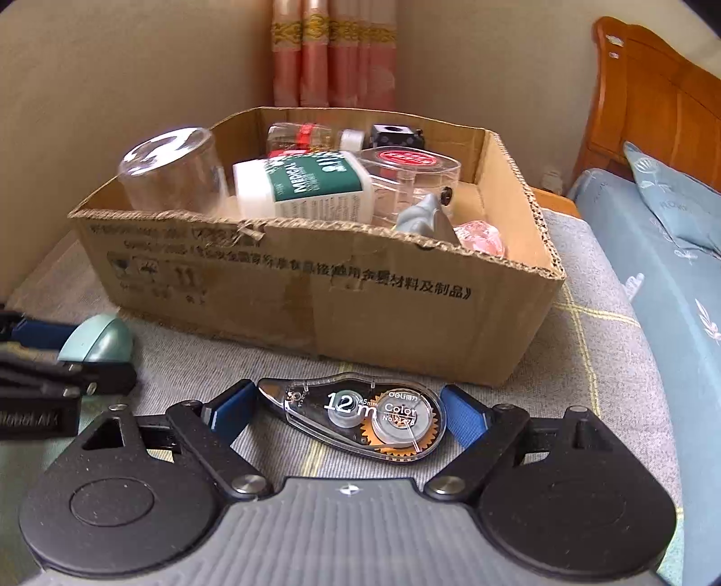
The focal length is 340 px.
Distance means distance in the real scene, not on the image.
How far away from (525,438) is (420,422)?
50 millimetres

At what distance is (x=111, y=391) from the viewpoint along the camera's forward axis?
0.131 m

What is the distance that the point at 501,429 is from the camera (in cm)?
7.8

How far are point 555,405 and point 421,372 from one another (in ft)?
0.263

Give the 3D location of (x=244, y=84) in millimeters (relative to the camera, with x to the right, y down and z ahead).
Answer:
(-206, -439, 521)

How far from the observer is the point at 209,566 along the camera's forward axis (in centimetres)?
3.5

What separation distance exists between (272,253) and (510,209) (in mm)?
145

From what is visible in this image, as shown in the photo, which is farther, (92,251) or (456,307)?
(92,251)

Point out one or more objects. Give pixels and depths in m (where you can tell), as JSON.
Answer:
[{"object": "cardboard box", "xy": [316, 293], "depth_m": 0.135}, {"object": "clear glass", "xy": [171, 176]}, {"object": "clear correction tape dispenser", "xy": [361, 415]}, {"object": "blue bed", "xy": [667, 280]}, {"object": "case", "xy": [97, 345], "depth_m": 0.144}]

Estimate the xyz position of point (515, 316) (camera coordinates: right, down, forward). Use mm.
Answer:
(65, 3, 120)

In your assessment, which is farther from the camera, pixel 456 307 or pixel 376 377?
pixel 376 377

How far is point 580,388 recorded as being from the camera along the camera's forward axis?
158 mm

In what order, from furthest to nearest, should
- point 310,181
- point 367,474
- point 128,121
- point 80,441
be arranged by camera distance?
point 128,121 > point 310,181 > point 367,474 > point 80,441

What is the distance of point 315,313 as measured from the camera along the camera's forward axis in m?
0.144

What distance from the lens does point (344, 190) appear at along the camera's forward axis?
190 mm

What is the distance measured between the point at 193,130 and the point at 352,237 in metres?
0.107

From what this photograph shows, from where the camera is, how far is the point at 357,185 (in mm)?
192

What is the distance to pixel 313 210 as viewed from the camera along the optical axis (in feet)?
0.621
